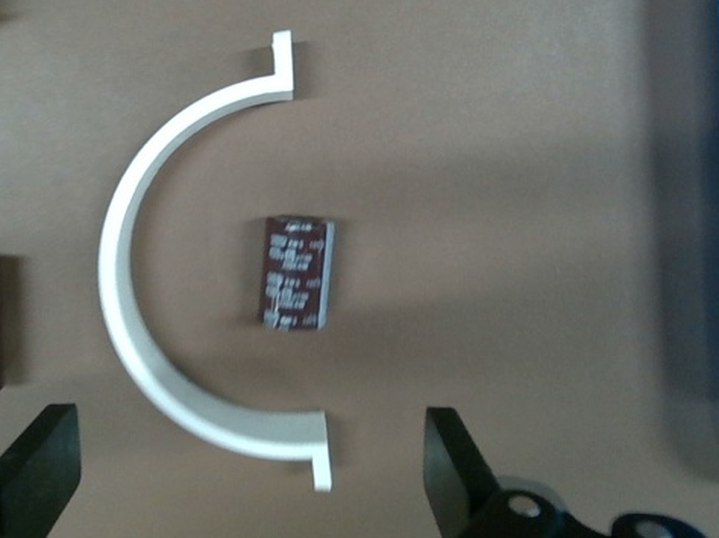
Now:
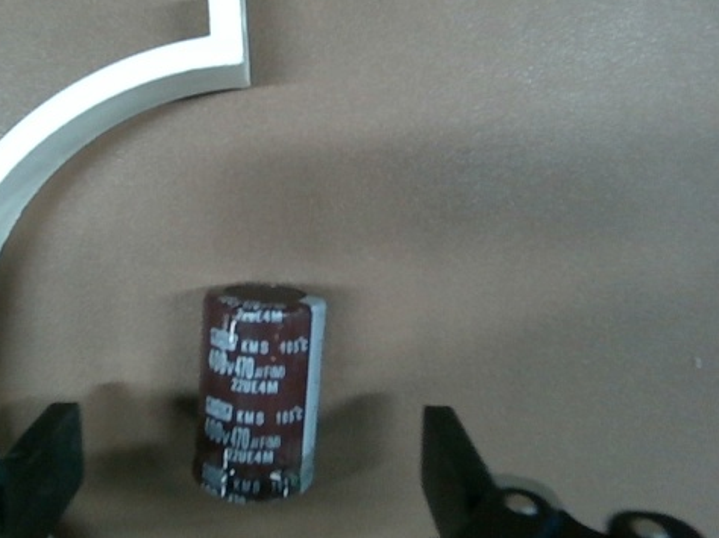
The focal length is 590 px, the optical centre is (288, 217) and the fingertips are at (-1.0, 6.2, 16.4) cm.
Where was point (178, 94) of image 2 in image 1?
[251, 104]
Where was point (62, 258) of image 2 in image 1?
[180, 197]
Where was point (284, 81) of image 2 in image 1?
[312, 96]
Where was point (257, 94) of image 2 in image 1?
[296, 104]
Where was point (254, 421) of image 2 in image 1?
[294, 284]
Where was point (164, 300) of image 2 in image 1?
[240, 223]
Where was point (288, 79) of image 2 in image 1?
[315, 95]
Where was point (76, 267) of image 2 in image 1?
[188, 203]
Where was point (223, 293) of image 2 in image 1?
[277, 217]
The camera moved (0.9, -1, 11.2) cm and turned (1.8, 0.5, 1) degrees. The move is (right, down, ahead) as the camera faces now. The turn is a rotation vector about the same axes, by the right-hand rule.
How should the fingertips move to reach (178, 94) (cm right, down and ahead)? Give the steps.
Same point in image 1: (251, 104)
Lens distortion: small
Corrected for the turn = (251, 104) rotated by (-1.8, -0.5, -1) degrees = (244, 124)
Shift in x = 244 - 178 = 66 px
Pixels from centre = 244 - 288 = -44 px
Depth = (focal length · move right - pixels from centre · move ahead) / shift = (590 · 0.9 - (-44) · 11.2) / 66 = (531 - (-492.8)) / 66 = 1023.8 / 66 = 15.5 cm
Right of the camera = (x - centre x) · depth / focal length = (178 - 288) · 15.5 / 590 = -2.9 cm
Down from the camera = (y - centre y) · depth / focal length = (94 - 217) · 15.5 / 590 = -3.2 cm
From the fingertips = (right, down, depth) - fingertips = (-2.9, -3.2, 15.5) - (-1.0, 6.2, 16.4) = (-1.9, -9.4, -0.9) cm
Between the fingers? no
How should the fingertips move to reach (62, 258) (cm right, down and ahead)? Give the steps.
Same point in image 1: (180, 197)
Lens distortion: small
Corrected for the turn = (180, 197) rotated by (-1.8, -0.5, -1) degrees = (175, 217)
Shift in x = 175 - 62 = 113 px
Pixels from centre = 175 - 288 = -113 px
Depth = (focal length · move right - pixels from centre · move ahead) / shift = (590 · 0.9 - (-113) · 11.2) / 113 = (531 - (-1265.6)) / 113 = 1796.6 / 113 = 15.9 cm
Right of the camera = (x - centre x) · depth / focal length = (62 - 288) · 15.9 / 590 = -6.1 cm
Down from the camera = (y - centre y) · depth / focal length = (258 - 217) · 15.9 / 590 = 1.1 cm
From the fingertips = (right, down, depth) - fingertips = (-6.1, 1.1, 15.9) - (-1.0, 6.2, 16.4) = (-5.1, -5.1, -0.5) cm
Between the fingers? no
